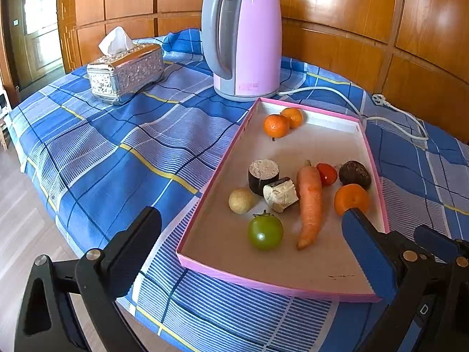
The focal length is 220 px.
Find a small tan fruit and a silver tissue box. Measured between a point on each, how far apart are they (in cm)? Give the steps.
Small tan fruit: pixel (241, 200), depth ≈ 20.6 cm
Silver tissue box: pixel (126, 71), depth ≈ 38.8 cm
Gap across the image ≈ 33.0 cm
Depth gap = 38.8 - 20.6 = 18.2 cm
Distance = √(gap across the image² + depth gap²) = √(33.0² + 18.2²) = 37.7 cm
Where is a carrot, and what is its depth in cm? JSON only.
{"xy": [310, 202], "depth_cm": 21.2}
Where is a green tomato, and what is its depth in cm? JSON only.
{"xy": [265, 232], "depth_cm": 17.3}
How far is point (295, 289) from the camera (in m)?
0.130
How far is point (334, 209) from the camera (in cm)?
23.0
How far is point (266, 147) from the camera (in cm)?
30.9
